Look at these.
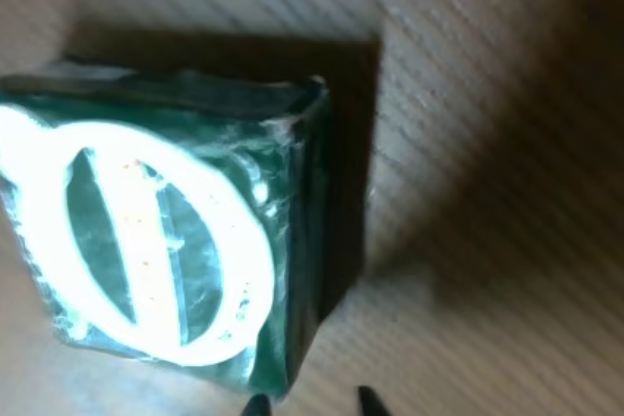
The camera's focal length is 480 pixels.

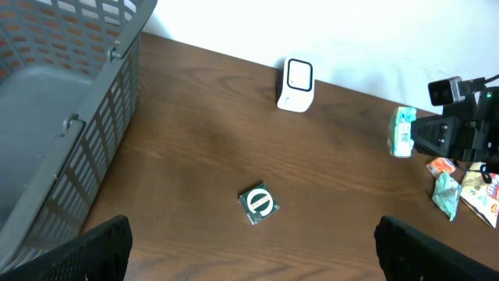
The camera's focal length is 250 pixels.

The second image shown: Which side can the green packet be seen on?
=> Right.
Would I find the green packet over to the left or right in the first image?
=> Left.
